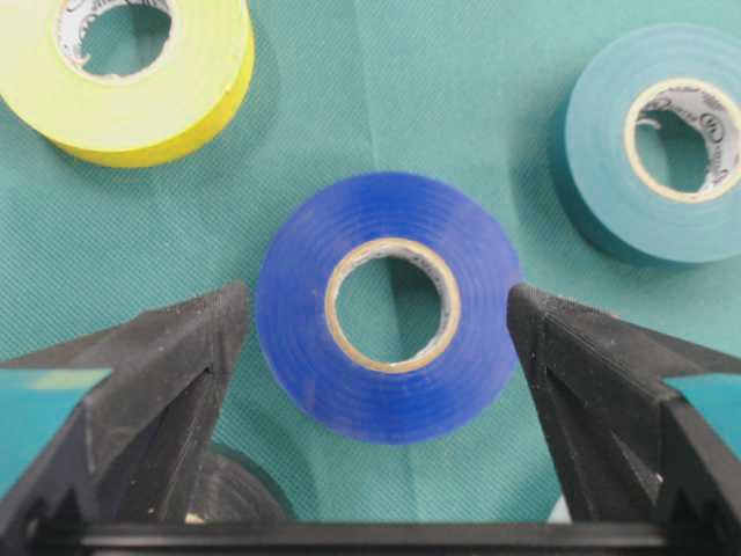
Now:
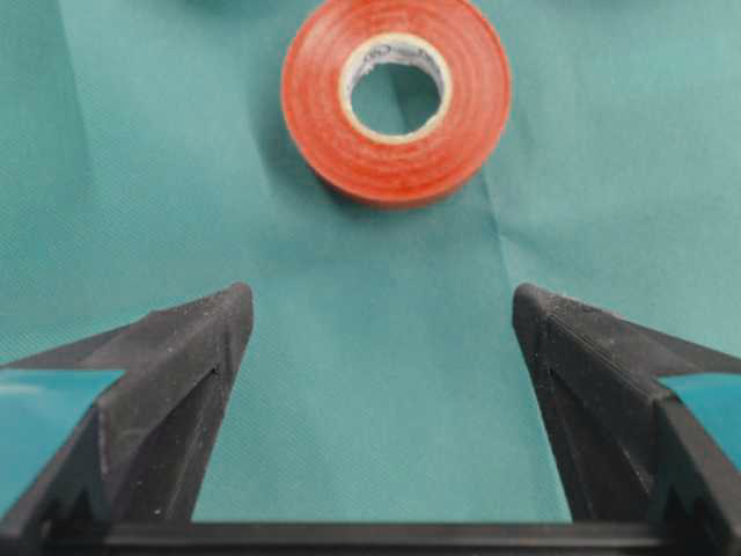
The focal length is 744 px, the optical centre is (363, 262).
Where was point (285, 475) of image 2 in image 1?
out of view
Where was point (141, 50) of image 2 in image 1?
out of view
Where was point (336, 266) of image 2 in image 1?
out of view
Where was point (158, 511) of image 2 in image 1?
on the gripper
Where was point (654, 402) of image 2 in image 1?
on the gripper
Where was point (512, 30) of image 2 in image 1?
out of view
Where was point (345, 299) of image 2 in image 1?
out of view
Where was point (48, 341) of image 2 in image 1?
out of view
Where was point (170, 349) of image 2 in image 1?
on the gripper
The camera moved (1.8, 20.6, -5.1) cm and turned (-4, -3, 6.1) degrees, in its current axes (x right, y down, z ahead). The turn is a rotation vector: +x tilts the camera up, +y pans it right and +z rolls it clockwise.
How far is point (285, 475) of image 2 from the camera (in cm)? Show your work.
In image 1: out of view, so can't triangulate
Depth ≈ 24.8 cm
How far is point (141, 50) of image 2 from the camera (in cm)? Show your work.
In image 1: out of view, so can't triangulate
Depth ≈ 26.2 cm
